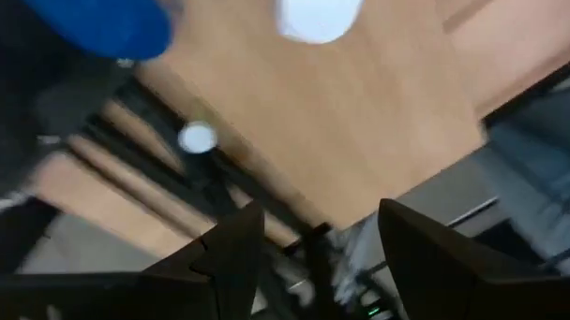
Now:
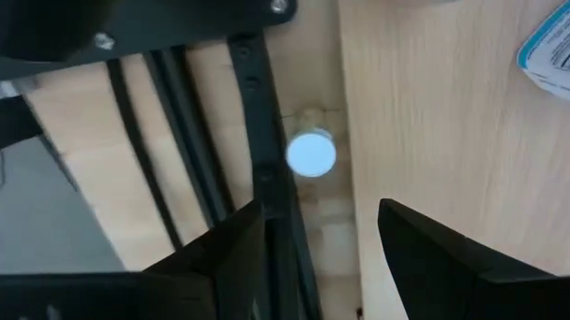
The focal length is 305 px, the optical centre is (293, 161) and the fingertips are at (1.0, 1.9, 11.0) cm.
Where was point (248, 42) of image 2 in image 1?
[125, 93]
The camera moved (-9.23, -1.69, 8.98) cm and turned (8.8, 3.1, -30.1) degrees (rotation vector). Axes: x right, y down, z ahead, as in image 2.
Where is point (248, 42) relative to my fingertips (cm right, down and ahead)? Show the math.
In image 1: (125, 93)
Lens distortion: small
Without the rotation = (125, 93) rotated by (-8.8, -3.1, 30.1) degrees = (156, 60)
Parallax in x = 156 - 248 = -92 px
Pixels from centre = 156 - 293 = -137 px
Depth = (focal length × move right - pixels from centre × move ahead) / parallax = (305 × (-9.23) - (-137) × 8.98) / (-92) = (-2815.15 - (-1230.26)) / (-92) = -1584.89 / (-92) = 17.2 cm
Right of the camera = (x - centre x) × depth / focal length = (248 - 293) × 17.2 / 305 = -2.5 cm
Down from the camera = (y - centre y) × depth / focal length = (42 - 161) × 17.2 / 305 = -6.7 cm
From the fingertips = (right, down, depth) - fingertips = (-2.5, -6.7, 17.2) - (1.0, 1.9, 11.0) = (-3.5, -8.6, 6.2) cm
Between the fingers? no
